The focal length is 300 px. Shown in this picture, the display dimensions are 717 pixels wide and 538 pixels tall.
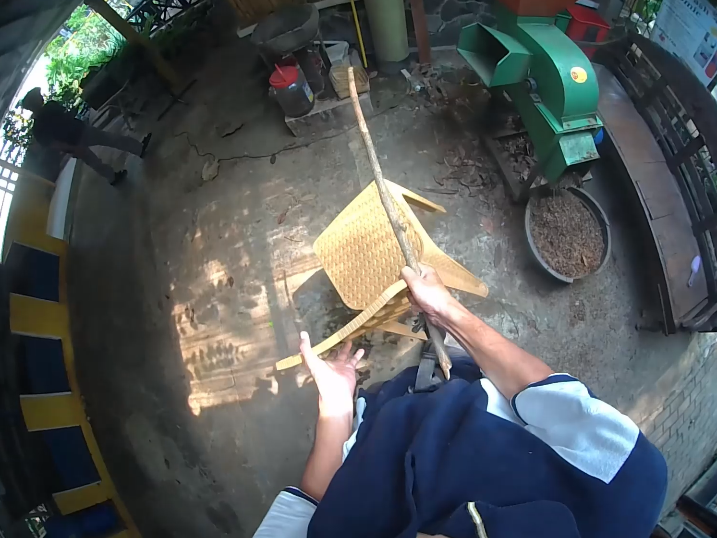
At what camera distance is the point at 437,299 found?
1.510 feet

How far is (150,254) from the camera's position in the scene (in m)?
2.018

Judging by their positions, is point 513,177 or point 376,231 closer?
point 376,231

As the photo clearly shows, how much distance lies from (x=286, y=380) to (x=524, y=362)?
4.734 feet

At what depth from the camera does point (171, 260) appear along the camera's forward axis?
1971mm

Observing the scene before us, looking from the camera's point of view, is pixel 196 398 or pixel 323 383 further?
pixel 196 398

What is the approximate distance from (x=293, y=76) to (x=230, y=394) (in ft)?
6.589

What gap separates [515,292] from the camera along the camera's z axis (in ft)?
4.754

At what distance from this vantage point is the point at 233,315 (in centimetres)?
172.8

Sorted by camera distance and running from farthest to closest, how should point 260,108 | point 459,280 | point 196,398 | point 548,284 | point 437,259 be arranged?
point 260,108 > point 196,398 > point 548,284 > point 459,280 > point 437,259

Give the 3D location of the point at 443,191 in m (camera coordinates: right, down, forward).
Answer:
(0.493, -0.454, 1.625)

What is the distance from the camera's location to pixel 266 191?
189.0 centimetres

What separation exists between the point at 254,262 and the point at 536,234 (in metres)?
1.635

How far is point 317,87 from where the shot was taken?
1.746m

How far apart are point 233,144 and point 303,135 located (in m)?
0.641

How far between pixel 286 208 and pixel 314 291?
0.580 meters

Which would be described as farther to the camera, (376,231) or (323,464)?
(376,231)

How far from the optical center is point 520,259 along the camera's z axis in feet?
4.864

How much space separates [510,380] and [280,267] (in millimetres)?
1536

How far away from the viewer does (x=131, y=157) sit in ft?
7.480

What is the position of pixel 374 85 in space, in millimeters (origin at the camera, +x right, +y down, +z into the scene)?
(120, -1435, 1980)

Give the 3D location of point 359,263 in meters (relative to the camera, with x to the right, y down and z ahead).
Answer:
(0.003, -0.017, 0.981)

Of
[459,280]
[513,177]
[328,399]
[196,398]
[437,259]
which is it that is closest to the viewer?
[328,399]
